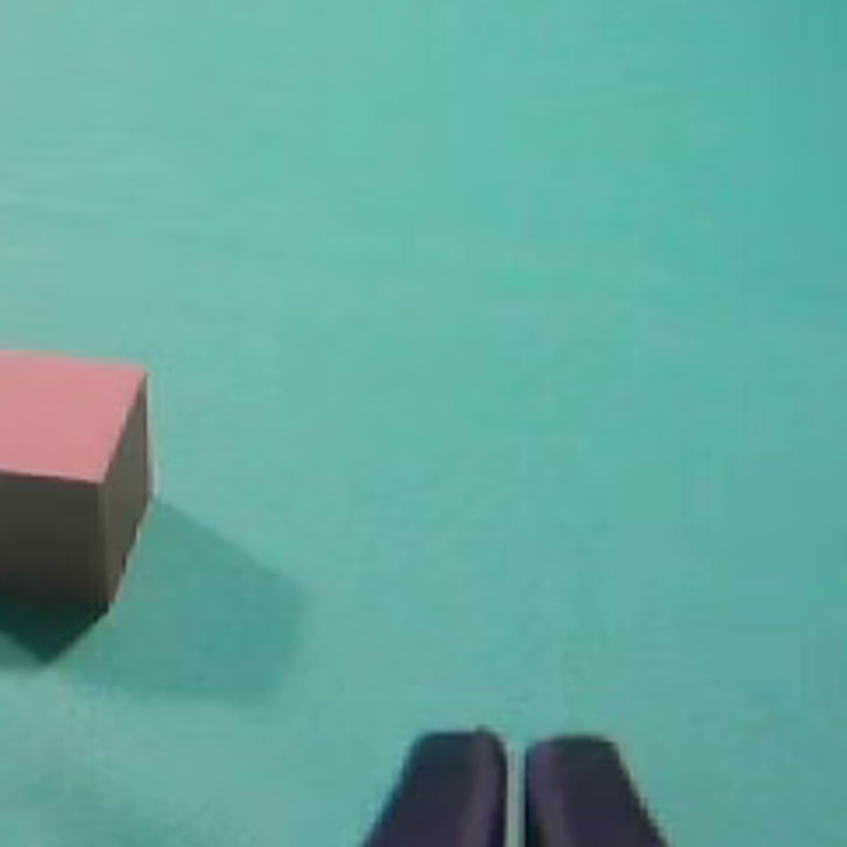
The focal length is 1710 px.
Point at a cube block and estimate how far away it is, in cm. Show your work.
Position in the image: (40, 474)
Endpoints: (10, 600), (63, 354)
Apparent span = √((63 - 10)² + (600 - 354)²) = 252 px
True span ≈ 4.3 cm
Distance from the camera = focal length · true span / apparent span = 1710 · 4.3 / 252 = 29.2 cm
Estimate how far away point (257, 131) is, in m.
0.418
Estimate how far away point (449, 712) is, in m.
0.281
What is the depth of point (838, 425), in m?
0.343
